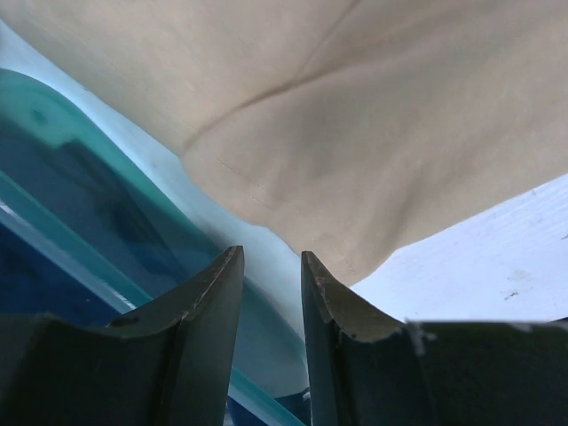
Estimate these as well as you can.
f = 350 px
the teal basket at (53, 177) range from camera (cm)	19
the spot at (181, 38) range from camera (cm)	15
the spot at (189, 32) range from camera (cm)	15
